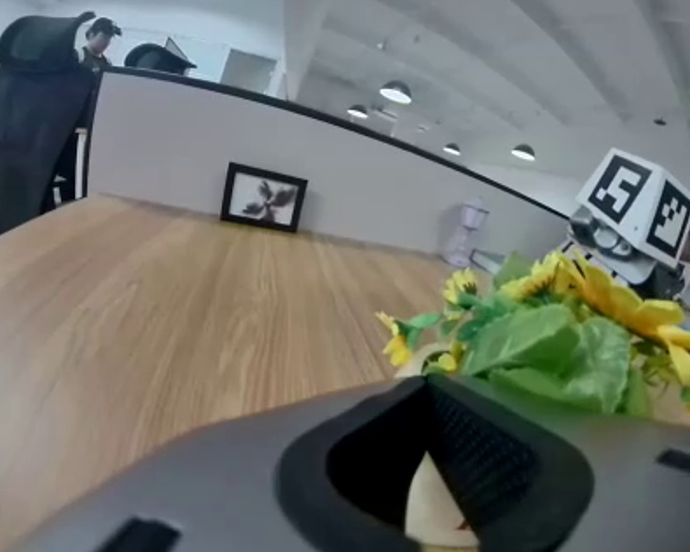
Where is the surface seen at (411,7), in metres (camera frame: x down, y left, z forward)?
(-3.759, -0.654, 2.554)

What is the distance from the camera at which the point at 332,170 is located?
539 millimetres

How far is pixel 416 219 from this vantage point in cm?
63.1

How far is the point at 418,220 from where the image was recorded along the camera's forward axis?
63.2cm

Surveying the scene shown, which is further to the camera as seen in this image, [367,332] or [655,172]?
[367,332]

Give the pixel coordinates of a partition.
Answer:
(177, 154)

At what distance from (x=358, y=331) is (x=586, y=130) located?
6.091 m

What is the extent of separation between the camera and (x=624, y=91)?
6.230 ft

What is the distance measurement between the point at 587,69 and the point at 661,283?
15.400ft

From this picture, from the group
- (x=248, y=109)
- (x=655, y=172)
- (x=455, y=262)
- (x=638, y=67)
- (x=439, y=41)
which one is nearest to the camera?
(x=655, y=172)

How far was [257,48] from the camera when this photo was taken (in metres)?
3.521

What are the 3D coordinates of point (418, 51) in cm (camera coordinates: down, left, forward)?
(-391.5, -103.7, 352.5)

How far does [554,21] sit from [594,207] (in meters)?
4.053

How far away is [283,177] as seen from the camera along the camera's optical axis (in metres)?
0.504

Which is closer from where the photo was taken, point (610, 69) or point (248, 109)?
point (248, 109)

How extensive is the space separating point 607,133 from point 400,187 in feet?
18.550

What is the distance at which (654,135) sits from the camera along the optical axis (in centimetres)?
207.5

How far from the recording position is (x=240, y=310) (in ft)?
0.917
